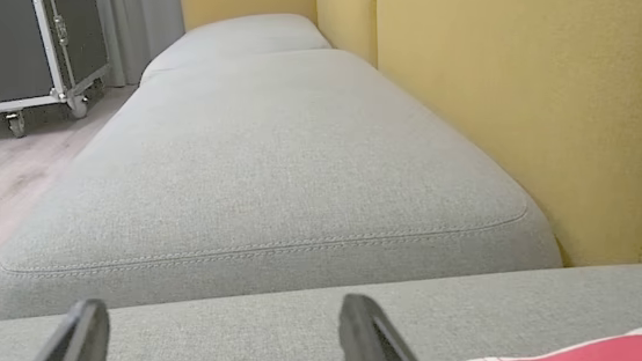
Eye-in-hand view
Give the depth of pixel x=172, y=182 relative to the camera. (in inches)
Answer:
23.7
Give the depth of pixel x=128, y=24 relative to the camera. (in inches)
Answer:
134.9
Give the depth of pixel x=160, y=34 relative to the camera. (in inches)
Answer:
136.5
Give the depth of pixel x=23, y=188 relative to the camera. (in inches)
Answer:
69.8
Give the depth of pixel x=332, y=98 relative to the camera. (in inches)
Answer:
35.6
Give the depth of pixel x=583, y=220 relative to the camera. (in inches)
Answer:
22.4
